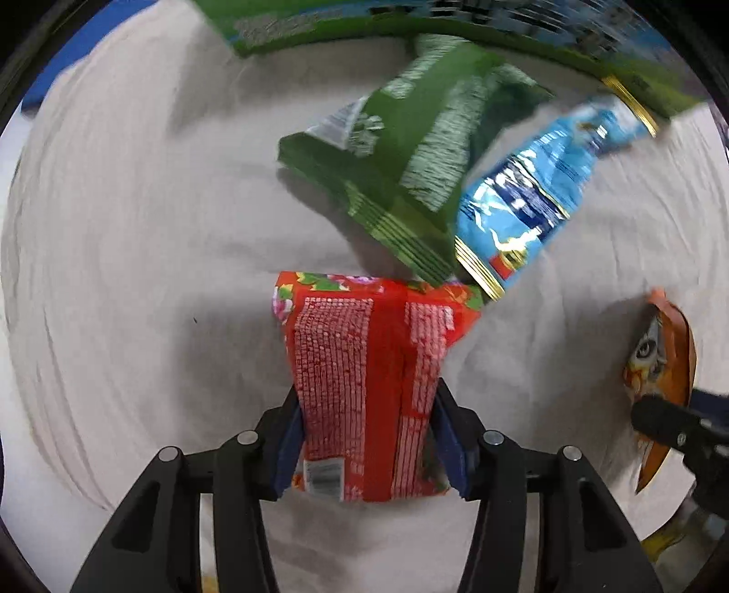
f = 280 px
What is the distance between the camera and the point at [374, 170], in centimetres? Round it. Approximately 9 cm.
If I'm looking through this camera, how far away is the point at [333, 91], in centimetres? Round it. Approximately 10 cm.
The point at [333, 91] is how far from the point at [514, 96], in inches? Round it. They're about 3 in apart.
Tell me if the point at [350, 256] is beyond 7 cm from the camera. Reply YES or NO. YES
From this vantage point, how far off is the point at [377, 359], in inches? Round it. Estimated at 3 in.
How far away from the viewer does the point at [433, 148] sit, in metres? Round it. The point at [433, 148] sits about 0.08 m away.
